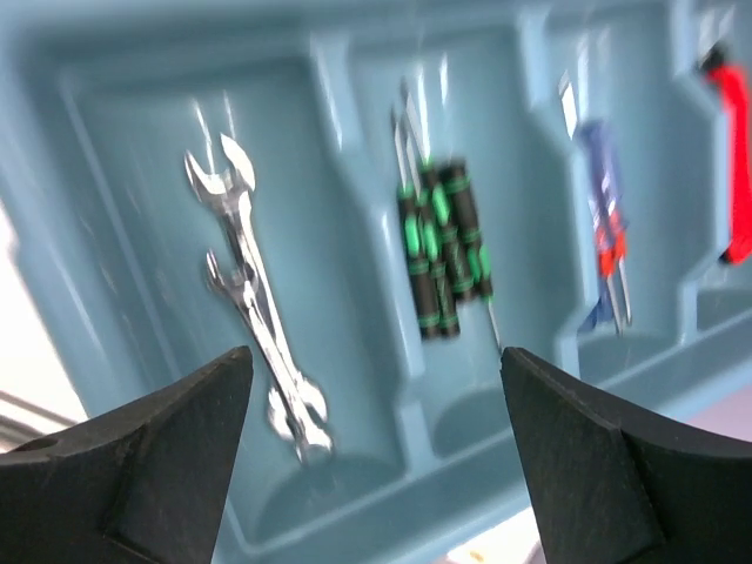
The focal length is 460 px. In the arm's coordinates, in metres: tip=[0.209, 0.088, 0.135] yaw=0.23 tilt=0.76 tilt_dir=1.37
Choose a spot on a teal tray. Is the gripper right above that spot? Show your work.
Teal tray: pixel (141, 71)
Spot straight below the gripper: (293, 289)
Offset right in the picture: about -0.069 m
Offset up in the picture: about 0.105 m
Picture right, in the arm's axes = (cos(yaw), sin(yaw)) = (cos(0.23), sin(0.23)) = (0.974, 0.228)
Picture up, in the arm's axes = (-sin(yaw), cos(yaw)) = (-0.228, 0.974)
Move = offset right * picture right + offset up * picture up = -0.069 * (0.974, 0.228) + 0.105 * (-0.228, 0.974) = (-0.091, 0.087) m
New position = tip + move = (0.209, 0.088) + (-0.091, 0.087) = (0.118, 0.175) m
Length of the move = sqrt((-0.091)^2 + 0.087^2) = 0.126 m
Lined up (within 0.02 m)? 0.126 >= 0.02, so no
